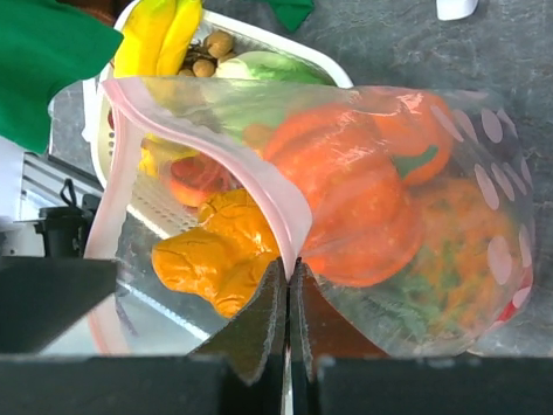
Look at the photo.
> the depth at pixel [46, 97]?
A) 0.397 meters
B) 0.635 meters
A
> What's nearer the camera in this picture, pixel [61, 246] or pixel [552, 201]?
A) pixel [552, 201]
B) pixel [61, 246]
A
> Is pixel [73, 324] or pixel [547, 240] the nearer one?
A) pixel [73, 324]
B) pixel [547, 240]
A
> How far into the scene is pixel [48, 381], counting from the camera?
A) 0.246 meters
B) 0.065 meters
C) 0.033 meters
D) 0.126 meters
C
